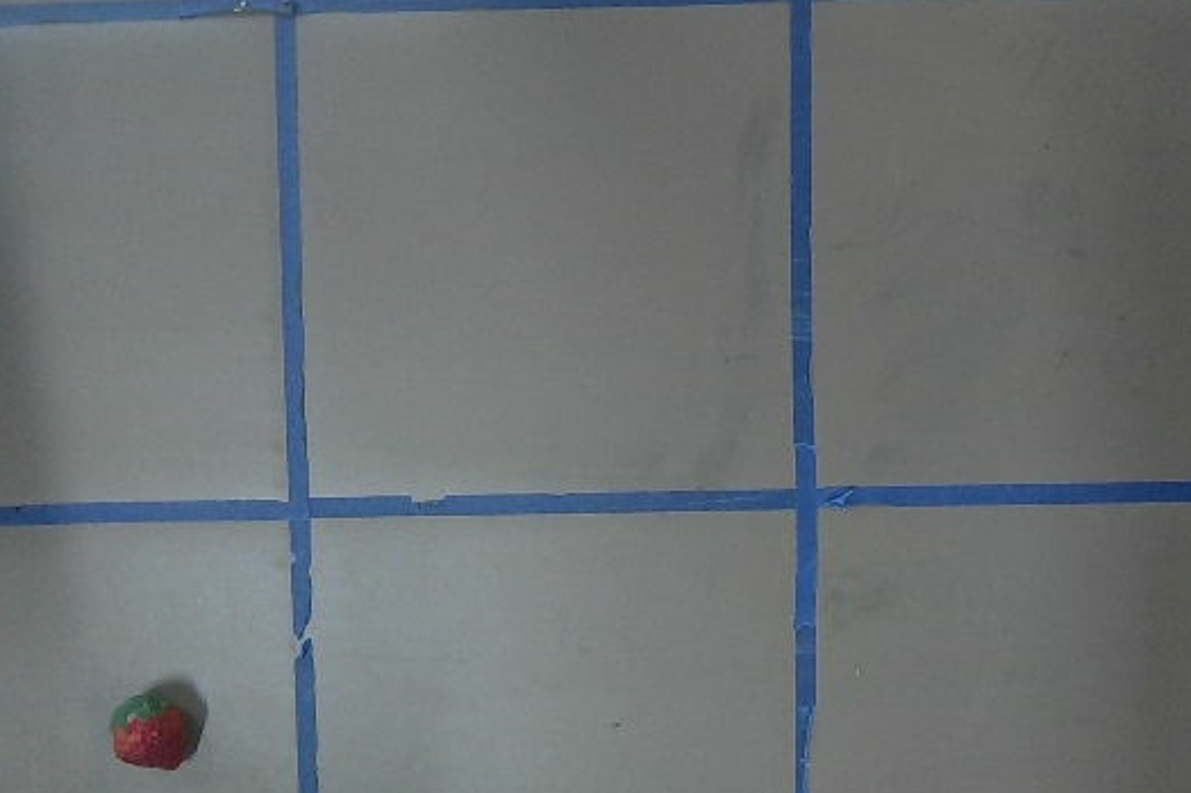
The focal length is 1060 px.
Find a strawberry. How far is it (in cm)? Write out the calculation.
Pixel: (153, 732)
Opposite edges: (154, 691), (154, 766)
Size in the image = 766 − 691 = 75 px
True size ≈ 3.5 cm
Distance from the camera = focal length × true size ÷ size in the image = 1060 × 3.5 ÷ 75 = 49.5 cm
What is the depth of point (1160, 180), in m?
0.488
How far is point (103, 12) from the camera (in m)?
0.488
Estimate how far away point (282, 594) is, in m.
0.506
